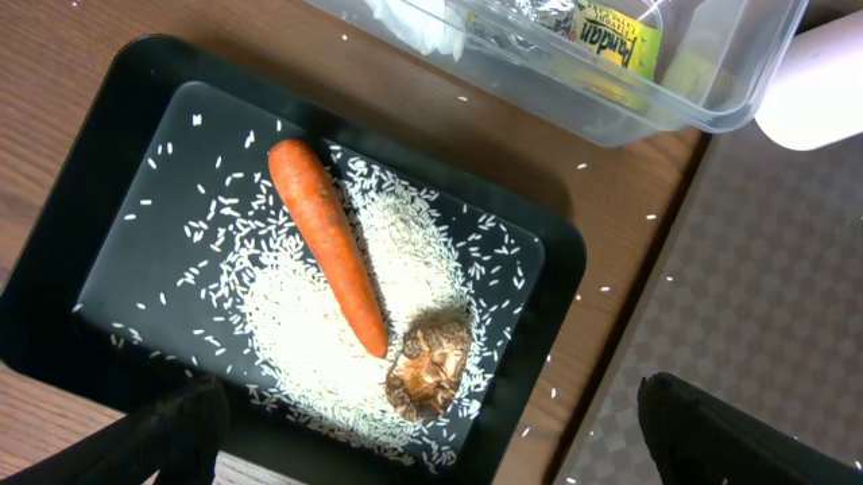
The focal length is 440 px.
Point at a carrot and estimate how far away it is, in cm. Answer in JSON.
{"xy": [301, 179], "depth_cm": 23.9}
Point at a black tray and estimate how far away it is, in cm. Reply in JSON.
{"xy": [49, 350], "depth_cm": 23.8}
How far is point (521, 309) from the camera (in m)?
0.279
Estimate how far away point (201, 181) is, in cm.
25.9
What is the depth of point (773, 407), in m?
0.294
